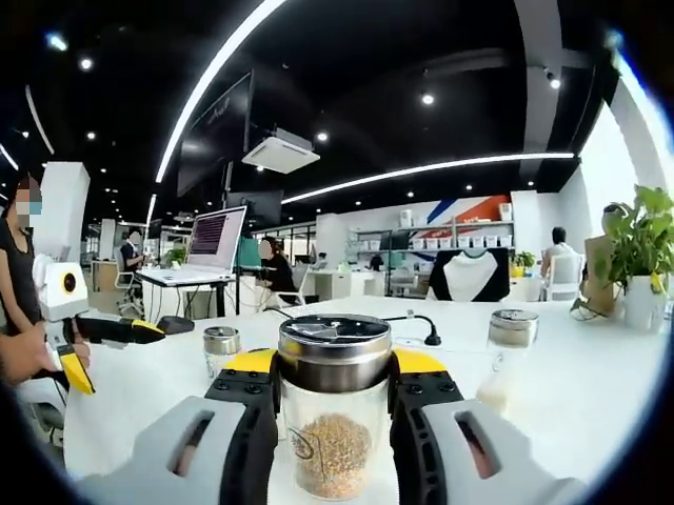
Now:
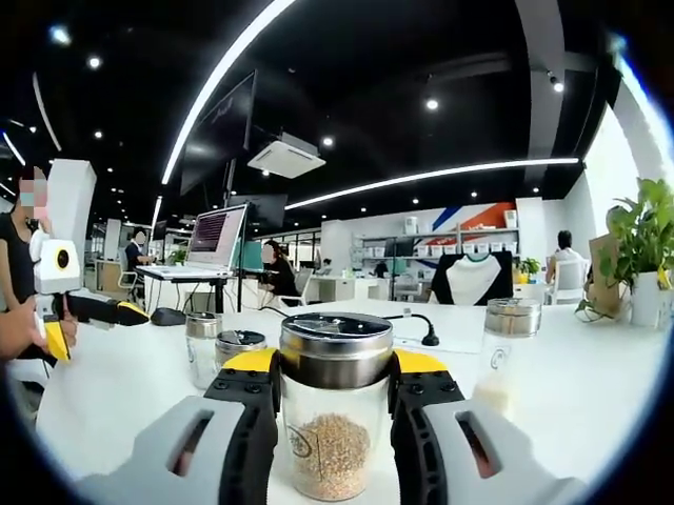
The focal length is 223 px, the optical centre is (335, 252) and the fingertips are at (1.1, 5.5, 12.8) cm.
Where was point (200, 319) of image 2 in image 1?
[217, 337]
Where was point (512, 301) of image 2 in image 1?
[512, 314]
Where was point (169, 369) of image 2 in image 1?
[175, 375]
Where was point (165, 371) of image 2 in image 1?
[171, 377]
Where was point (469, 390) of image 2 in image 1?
[471, 389]
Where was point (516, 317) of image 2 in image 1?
[516, 331]
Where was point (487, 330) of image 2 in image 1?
[490, 340]
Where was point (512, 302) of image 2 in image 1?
[512, 315]
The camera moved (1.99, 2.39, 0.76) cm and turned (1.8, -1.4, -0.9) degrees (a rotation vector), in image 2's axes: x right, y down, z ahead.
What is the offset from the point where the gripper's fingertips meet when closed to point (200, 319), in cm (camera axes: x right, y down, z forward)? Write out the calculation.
Match in image 1: (217, 337)
Lens distortion: too large to triangulate
Depth ~ 19.5 cm
Right of the camera ~ -14.1 cm
Down from the camera ~ 7.0 cm
Offset = (right, down, depth) - fingertips = (-14.1, 7.0, 19.5) - (1.1, 5.5, 12.8) = (-15.2, 1.5, 6.7) cm
Between the fingers? no
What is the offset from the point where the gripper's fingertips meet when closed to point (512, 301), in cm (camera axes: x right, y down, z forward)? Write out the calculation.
Match in image 1: (512, 314)
Lens distortion: too large to triangulate
Depth ~ 14.2 cm
Right of the camera ~ 15.1 cm
Down from the camera ~ 4.2 cm
Offset = (right, down, depth) - fingertips = (15.1, 4.2, 14.2) - (1.1, 5.5, 12.8) = (14.0, -1.3, 1.4) cm
Between the fingers? no
